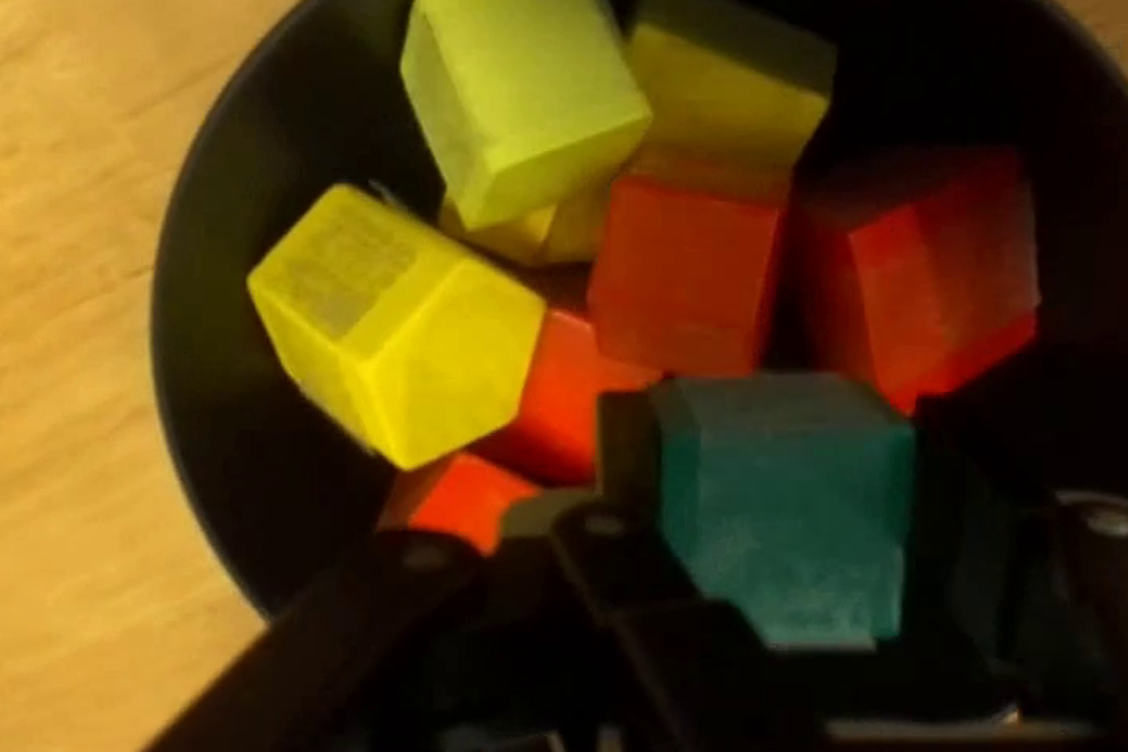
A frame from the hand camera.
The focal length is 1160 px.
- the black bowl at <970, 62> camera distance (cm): 19.4
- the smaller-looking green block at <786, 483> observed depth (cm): 15.1
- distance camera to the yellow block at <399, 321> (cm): 19.1
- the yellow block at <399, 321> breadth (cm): 5.2
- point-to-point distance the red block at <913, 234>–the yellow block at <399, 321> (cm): 8.8
